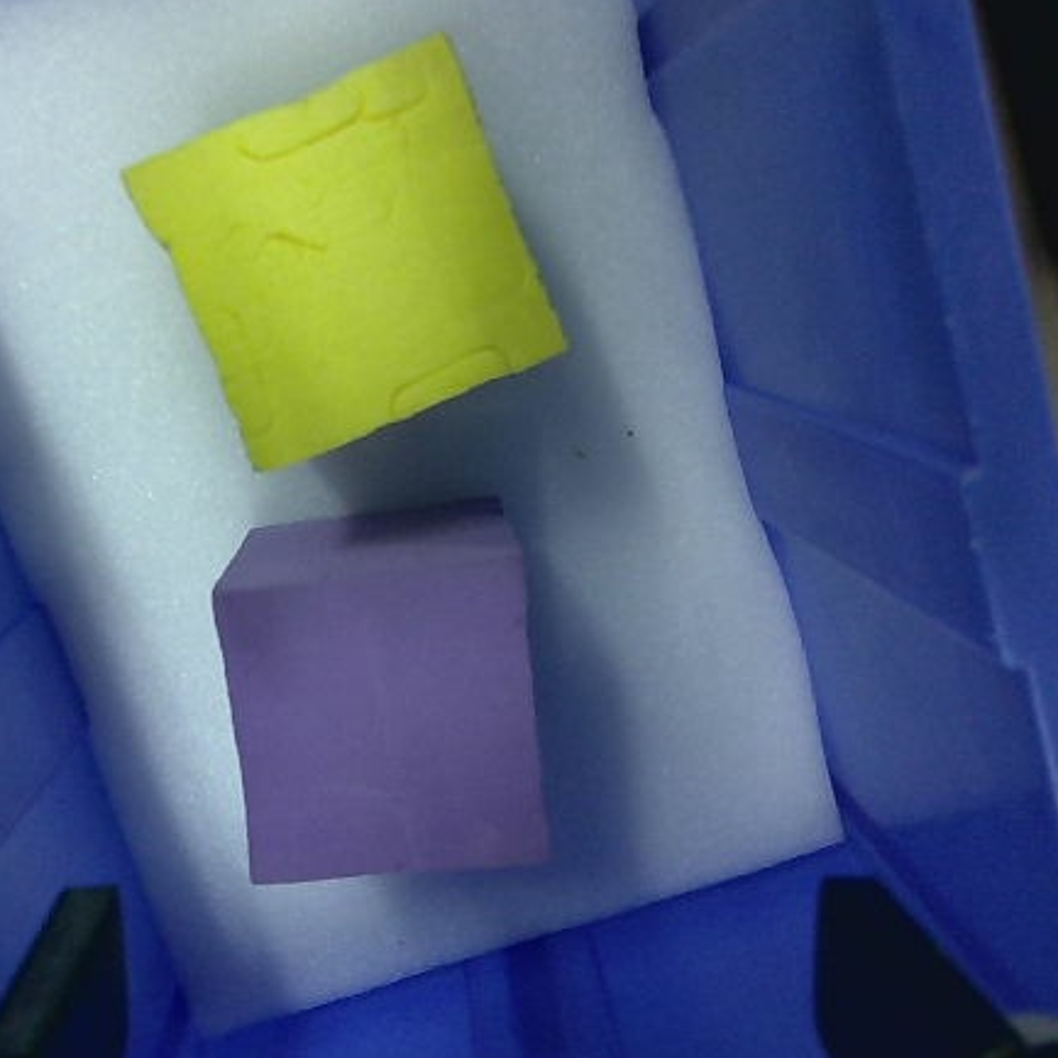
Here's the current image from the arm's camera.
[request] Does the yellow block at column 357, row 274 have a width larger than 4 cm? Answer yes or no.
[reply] yes
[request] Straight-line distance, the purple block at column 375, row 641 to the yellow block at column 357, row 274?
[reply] 6.7 cm
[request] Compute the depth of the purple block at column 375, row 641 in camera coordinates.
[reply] 21.1 cm
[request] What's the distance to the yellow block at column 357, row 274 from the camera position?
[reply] 19.7 cm
